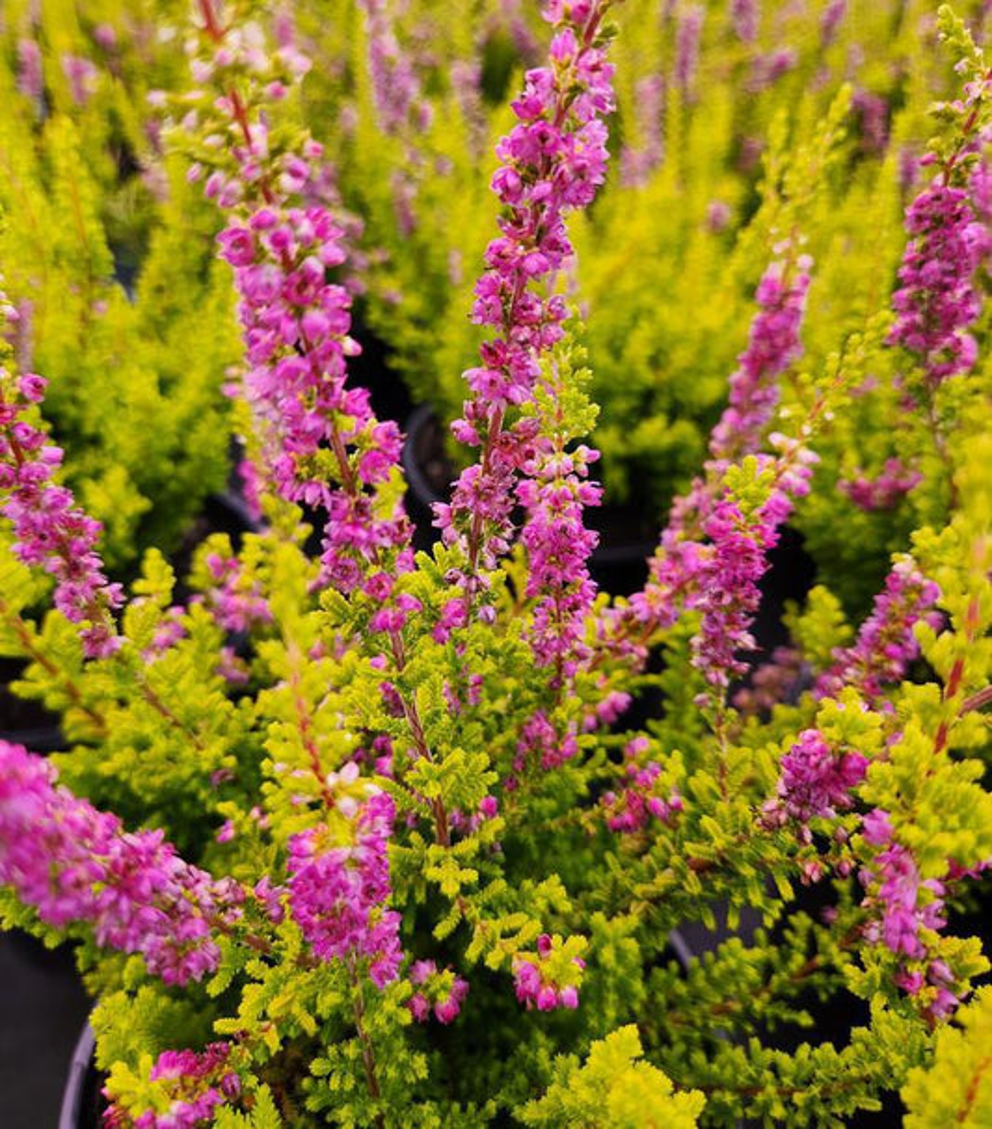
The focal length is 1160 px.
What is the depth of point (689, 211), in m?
0.40
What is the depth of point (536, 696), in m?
0.23
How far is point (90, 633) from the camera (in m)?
0.22
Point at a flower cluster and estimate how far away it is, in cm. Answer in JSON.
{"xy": [741, 564], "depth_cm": 21.3}
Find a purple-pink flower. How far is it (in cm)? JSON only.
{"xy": [764, 359], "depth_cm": 28.2}
